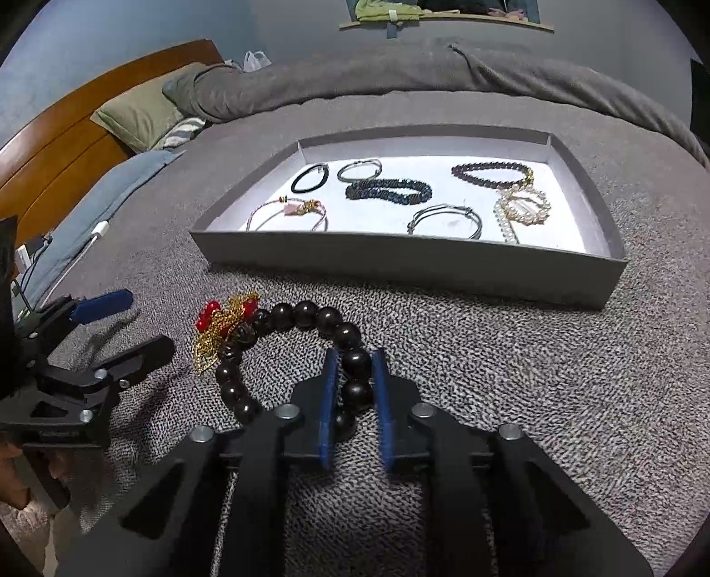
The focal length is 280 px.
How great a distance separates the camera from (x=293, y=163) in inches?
12.15

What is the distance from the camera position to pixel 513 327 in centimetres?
12.0

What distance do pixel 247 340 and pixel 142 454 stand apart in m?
0.099

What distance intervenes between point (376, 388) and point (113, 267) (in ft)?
1.374

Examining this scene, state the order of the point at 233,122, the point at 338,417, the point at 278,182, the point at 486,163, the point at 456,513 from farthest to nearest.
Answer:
the point at 233,122 > the point at 278,182 > the point at 486,163 > the point at 338,417 > the point at 456,513

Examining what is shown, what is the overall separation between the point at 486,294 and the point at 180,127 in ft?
3.872

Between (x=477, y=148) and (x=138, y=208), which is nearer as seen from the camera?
(x=477, y=148)

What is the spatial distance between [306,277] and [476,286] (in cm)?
10.4

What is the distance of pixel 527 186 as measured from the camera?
19.4 centimetres

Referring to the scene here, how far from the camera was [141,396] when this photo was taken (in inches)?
5.13

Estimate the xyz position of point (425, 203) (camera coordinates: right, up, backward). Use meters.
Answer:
(0.055, 0.066, -0.205)

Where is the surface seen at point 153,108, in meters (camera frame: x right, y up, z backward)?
(-0.821, 0.738, -0.740)

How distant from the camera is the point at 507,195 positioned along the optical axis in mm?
189

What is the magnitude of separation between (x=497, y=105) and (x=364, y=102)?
0.285m

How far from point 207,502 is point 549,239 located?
21.3 centimetres

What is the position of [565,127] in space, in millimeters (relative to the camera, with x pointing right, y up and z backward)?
(335, 256, -294)

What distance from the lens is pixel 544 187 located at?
18.9 cm

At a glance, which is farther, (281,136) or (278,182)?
(281,136)

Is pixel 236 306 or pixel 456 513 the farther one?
pixel 236 306

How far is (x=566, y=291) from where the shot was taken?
4.38 inches

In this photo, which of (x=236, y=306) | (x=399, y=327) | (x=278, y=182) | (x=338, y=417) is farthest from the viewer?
(x=278, y=182)

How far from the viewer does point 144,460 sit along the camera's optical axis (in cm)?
9.9

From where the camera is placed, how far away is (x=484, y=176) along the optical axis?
0.705 feet
